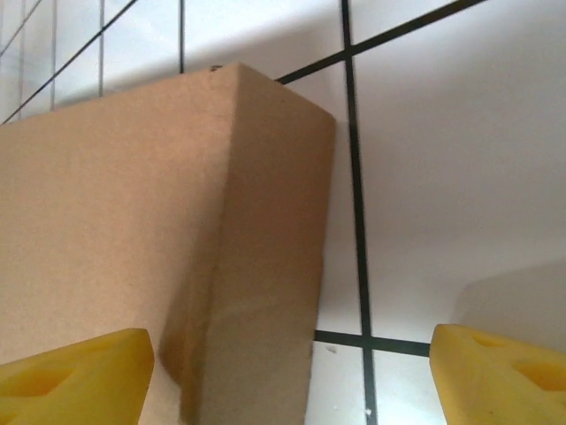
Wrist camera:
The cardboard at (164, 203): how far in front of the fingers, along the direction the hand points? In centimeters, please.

2.6

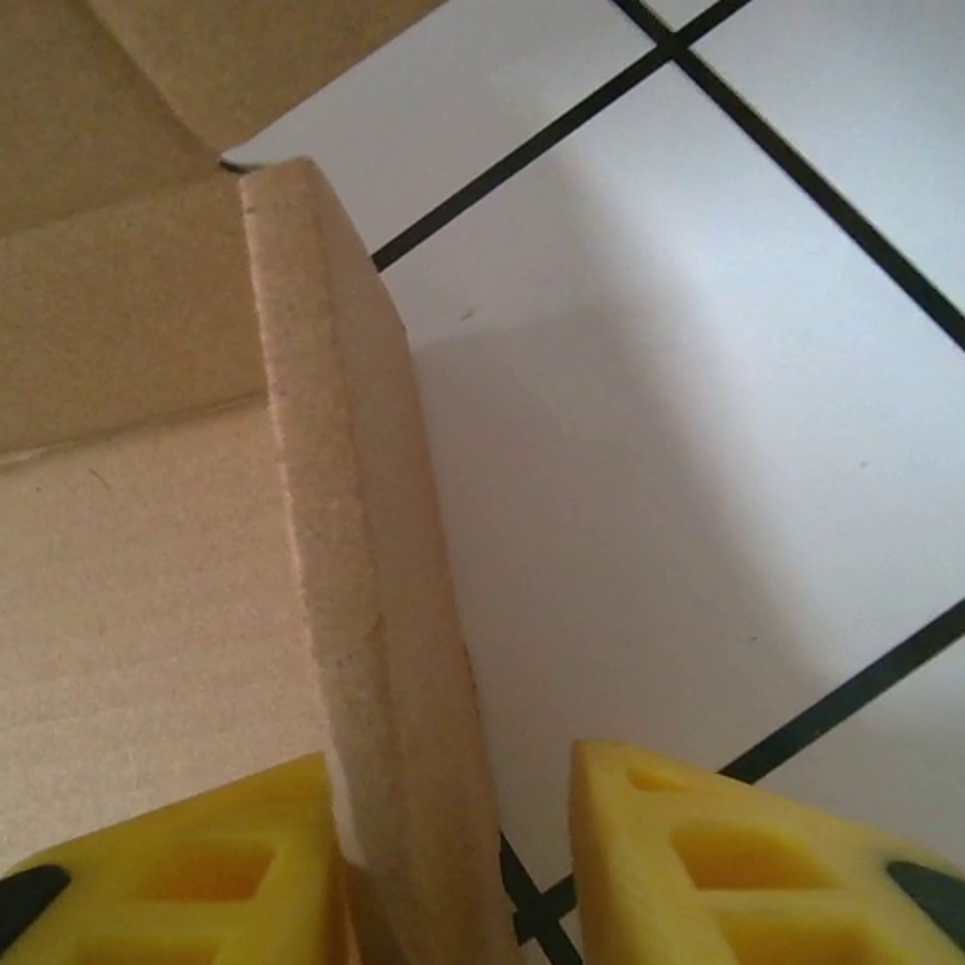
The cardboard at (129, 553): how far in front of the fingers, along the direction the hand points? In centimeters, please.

4.6

